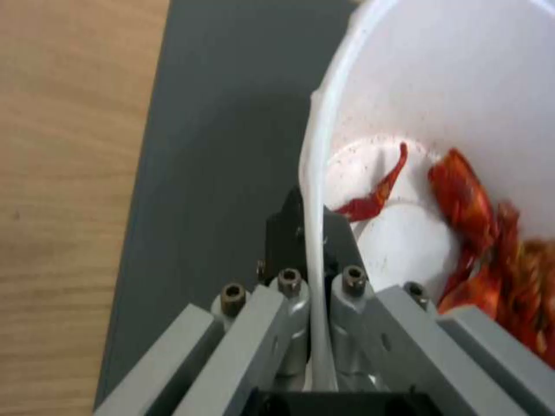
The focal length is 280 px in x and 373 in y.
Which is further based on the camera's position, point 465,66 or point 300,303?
point 465,66

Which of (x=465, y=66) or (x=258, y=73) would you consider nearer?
(x=465, y=66)

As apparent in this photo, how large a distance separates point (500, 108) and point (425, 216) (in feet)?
0.226

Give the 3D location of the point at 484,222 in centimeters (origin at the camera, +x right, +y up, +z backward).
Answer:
(14.1, -0.6, -19.0)

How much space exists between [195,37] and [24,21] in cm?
11.9

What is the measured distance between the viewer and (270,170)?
0.703ft

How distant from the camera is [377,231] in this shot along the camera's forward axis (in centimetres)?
19.5

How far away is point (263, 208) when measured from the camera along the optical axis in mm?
202

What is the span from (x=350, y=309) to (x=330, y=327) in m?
0.013

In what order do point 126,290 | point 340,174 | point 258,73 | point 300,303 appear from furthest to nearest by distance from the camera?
point 258,73 → point 340,174 → point 126,290 → point 300,303

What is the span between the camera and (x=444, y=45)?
17.4 centimetres

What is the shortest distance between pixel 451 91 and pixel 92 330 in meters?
0.248

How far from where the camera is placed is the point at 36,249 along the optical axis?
0.159 metres

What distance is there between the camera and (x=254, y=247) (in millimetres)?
191

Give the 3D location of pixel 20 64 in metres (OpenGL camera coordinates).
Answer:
(-0.175, 0.075, -0.191)

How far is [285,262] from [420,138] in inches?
6.05

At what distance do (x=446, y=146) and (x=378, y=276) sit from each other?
0.092 metres

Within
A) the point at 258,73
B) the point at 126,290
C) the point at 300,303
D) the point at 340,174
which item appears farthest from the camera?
the point at 258,73

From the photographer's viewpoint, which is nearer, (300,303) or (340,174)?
(300,303)

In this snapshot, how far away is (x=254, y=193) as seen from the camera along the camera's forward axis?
8.04 inches

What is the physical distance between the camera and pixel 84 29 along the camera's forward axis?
214 mm

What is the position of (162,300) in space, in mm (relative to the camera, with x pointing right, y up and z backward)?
(-67, -40, -166)

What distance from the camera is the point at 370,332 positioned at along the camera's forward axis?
8.8cm
